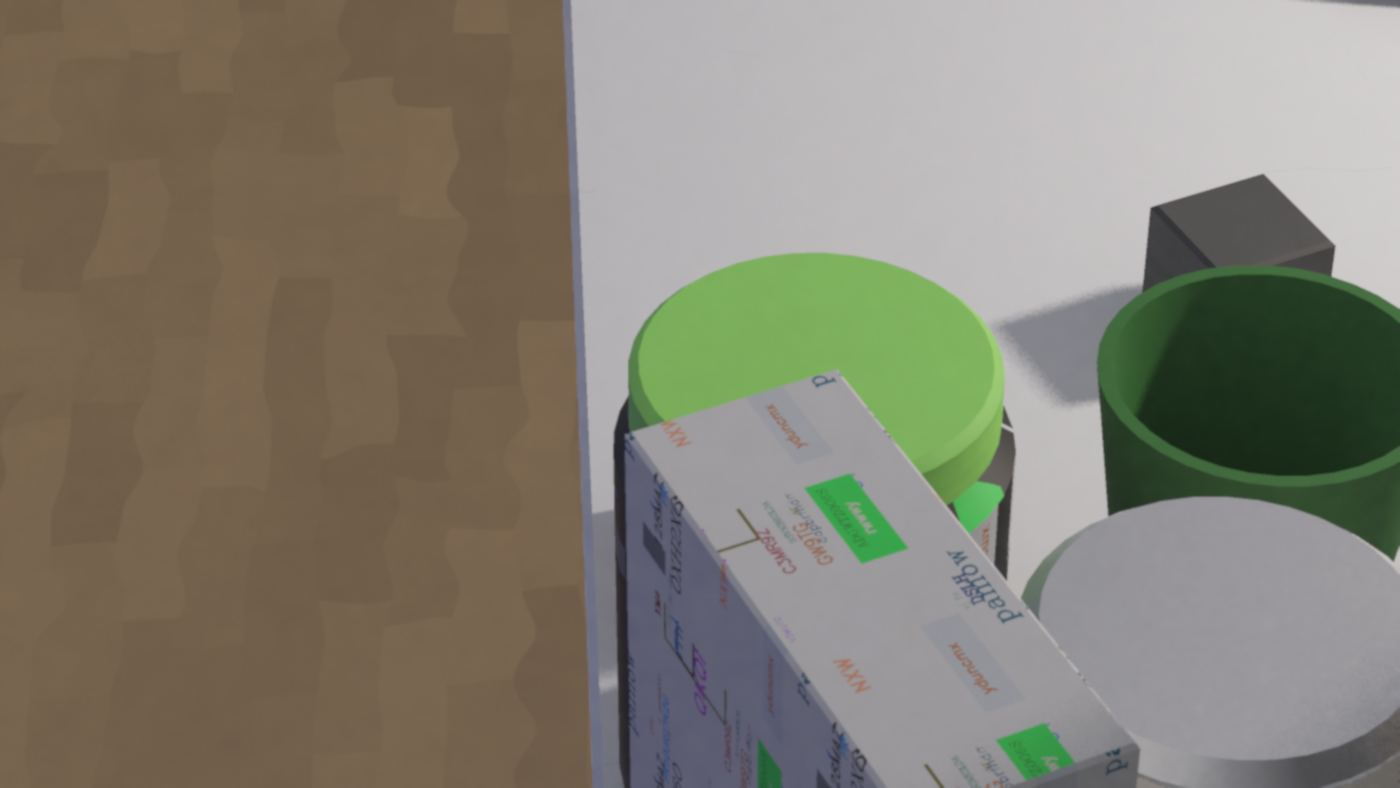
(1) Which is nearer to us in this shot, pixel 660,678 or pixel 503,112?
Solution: It looks like pixel 660,678 is nearer.
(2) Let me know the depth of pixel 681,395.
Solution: That's 0.690 m.
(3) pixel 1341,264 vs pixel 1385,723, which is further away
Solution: Pixel 1341,264 is the more distant one.
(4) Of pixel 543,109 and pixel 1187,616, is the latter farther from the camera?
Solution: no
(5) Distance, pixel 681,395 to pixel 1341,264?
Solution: Estimated: 0.264 m.
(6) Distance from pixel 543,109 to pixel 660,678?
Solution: About 1.609 m.
